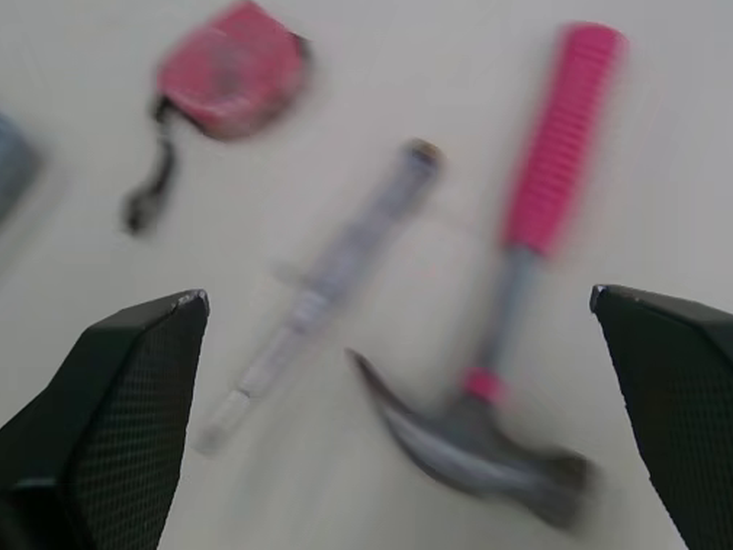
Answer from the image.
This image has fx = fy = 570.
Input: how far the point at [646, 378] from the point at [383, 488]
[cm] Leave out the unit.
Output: 9.5
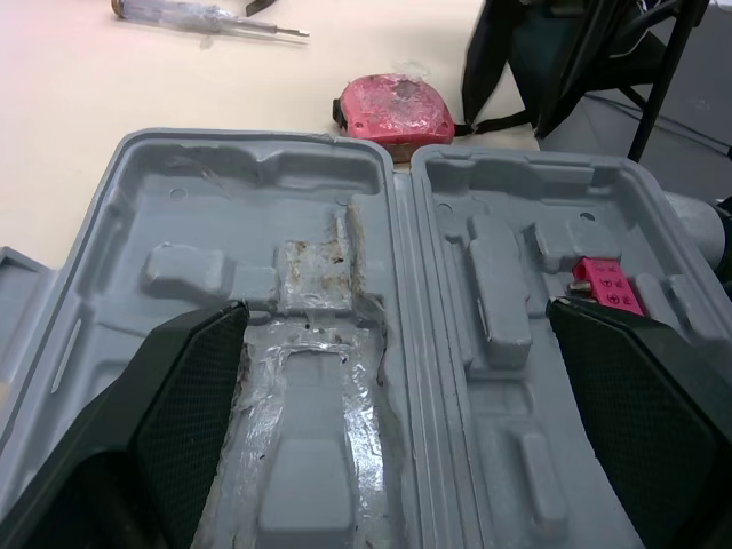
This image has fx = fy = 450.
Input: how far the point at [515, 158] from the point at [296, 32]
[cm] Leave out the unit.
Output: 20.1
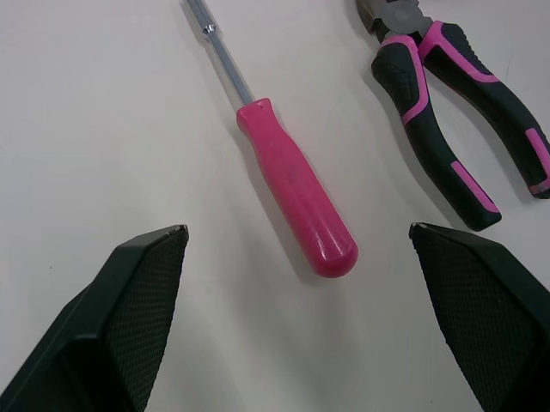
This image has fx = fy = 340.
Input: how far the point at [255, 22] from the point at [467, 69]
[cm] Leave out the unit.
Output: 11.9
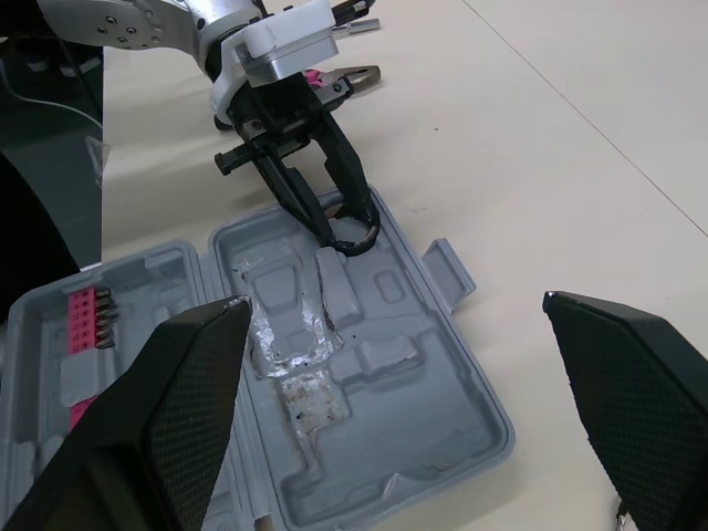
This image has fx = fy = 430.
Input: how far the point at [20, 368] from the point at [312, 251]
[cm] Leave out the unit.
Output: 18.5
